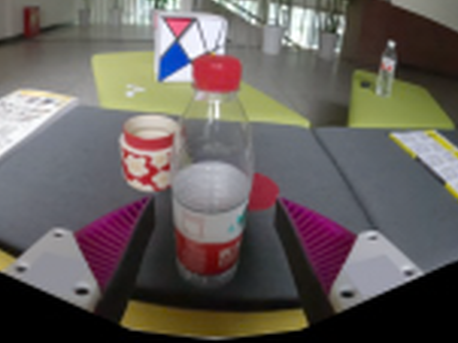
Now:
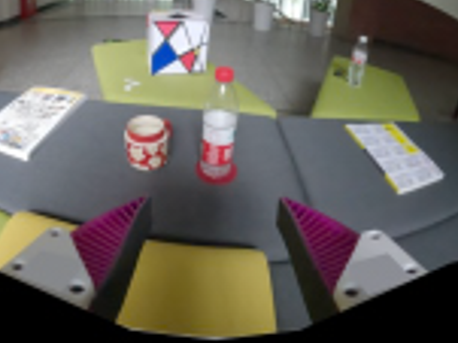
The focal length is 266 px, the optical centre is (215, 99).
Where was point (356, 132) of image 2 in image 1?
[403, 140]
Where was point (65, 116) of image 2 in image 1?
[48, 121]
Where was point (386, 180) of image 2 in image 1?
[448, 189]
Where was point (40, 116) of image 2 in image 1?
[20, 119]
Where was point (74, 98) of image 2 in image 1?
[63, 101]
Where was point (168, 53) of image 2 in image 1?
[179, 56]
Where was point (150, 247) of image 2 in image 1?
[154, 312]
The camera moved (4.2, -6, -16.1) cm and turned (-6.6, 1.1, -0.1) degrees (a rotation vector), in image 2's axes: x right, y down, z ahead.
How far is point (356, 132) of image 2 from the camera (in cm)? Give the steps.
Same point in image 1: (403, 140)
Lens distortion: too large to triangulate
Estimated depth: about 72.9 cm
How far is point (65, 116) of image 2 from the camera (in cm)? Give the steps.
Same point in image 1: (48, 121)
Lens distortion: too large to triangulate
Estimated depth: about 66.7 cm
